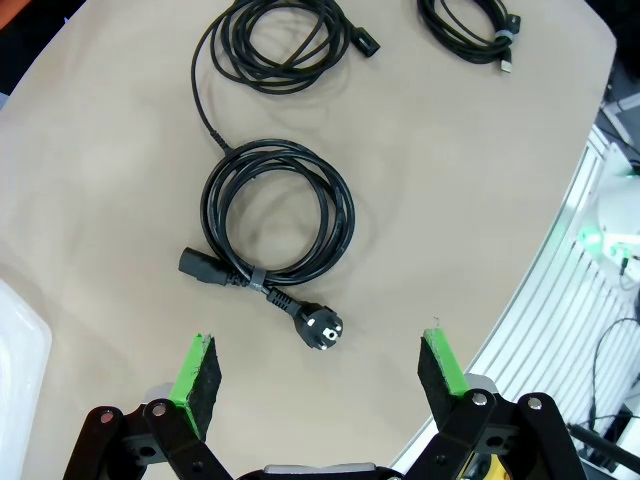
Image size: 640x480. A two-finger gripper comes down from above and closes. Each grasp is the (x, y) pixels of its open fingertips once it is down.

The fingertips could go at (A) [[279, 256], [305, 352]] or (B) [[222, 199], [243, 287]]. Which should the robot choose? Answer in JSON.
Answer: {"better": "A", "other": "finger_hits_object"}

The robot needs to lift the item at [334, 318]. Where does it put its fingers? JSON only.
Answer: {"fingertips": [[301, 235], [361, 237]]}

